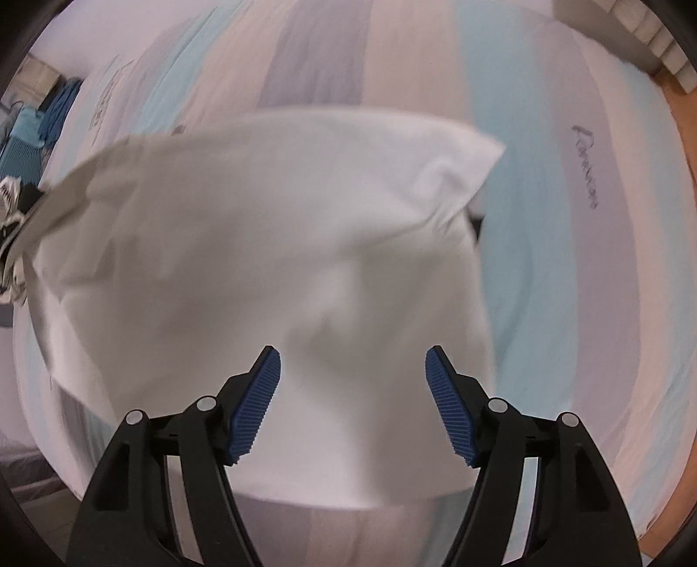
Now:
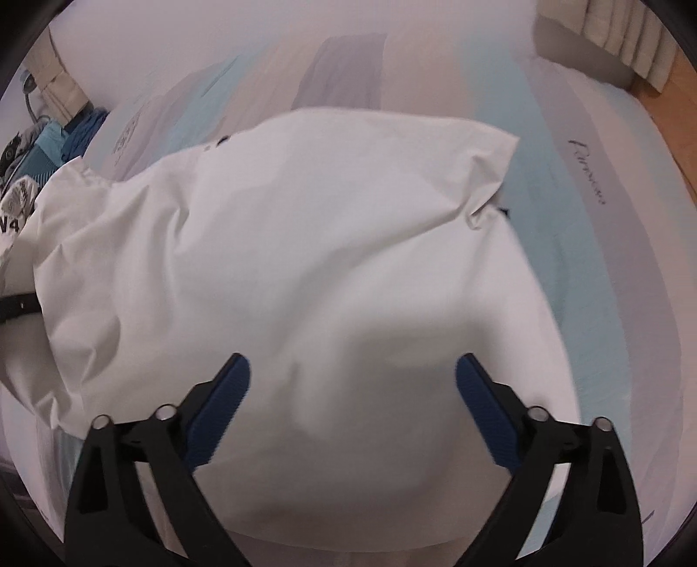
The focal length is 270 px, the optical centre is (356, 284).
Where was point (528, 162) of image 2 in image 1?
[518, 157]
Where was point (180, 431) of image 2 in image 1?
on the gripper
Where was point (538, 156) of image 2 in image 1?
[531, 150]
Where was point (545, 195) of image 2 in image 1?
[529, 199]
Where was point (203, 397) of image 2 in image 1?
on the gripper
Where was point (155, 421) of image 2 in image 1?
on the gripper
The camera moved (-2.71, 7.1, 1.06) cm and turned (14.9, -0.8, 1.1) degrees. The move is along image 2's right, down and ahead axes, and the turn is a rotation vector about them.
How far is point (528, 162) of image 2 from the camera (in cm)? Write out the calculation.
In image 1: (518, 157)
Lens distortion: too large to triangulate
Estimated depth ≈ 26.3 cm
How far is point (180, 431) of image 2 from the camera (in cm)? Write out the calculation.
In image 1: it moves with the camera, so can't triangulate
Estimated depth ≈ 5.5 cm
